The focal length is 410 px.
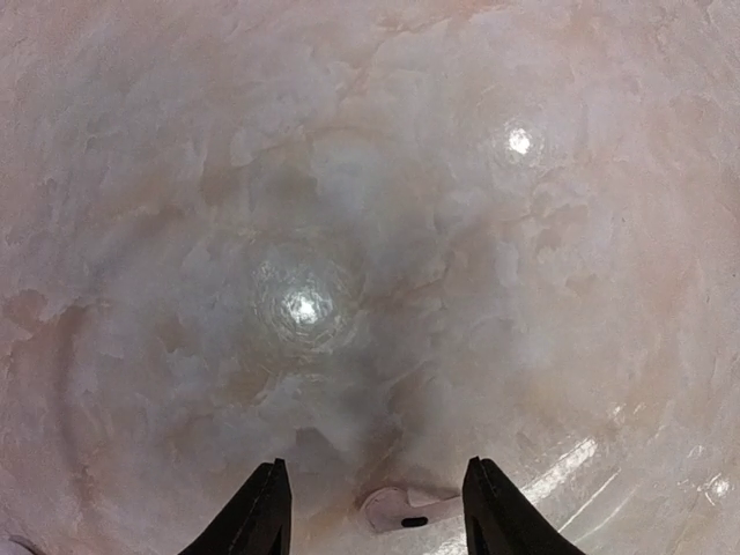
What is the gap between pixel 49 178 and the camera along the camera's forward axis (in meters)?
0.123

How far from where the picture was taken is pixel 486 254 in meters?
0.121

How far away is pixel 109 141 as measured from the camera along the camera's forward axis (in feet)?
0.406

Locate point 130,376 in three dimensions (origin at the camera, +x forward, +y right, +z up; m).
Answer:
(0.119, -0.081, -0.033)

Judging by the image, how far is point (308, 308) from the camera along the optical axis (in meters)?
0.120

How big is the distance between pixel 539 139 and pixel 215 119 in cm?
10.8

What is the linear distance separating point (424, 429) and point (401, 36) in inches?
5.13

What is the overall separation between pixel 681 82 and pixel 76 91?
0.832 ft

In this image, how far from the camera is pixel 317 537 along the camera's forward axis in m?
0.116

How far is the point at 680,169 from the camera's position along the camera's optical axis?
0.401ft

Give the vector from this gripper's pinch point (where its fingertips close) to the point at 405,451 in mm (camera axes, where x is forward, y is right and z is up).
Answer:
(23, 9, -2)

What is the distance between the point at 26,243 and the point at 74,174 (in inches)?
1.42

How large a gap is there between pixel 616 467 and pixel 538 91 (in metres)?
0.135

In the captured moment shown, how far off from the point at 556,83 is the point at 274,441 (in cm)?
15.4

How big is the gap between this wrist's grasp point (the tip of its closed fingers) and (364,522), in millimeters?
36

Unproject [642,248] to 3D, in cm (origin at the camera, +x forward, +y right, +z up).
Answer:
(12.1, 9.4, 1.1)

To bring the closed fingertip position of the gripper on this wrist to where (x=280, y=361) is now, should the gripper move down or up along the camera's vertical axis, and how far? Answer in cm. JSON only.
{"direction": "up", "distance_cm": 2.6}

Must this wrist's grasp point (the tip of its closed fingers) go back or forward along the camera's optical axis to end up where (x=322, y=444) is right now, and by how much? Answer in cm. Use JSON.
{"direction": "forward", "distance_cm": 2.3}

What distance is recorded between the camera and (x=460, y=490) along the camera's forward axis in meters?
0.117

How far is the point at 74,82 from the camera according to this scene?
4.94 inches

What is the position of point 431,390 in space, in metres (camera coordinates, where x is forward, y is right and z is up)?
(0.119, 0.018, -0.034)

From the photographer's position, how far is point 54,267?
121 mm
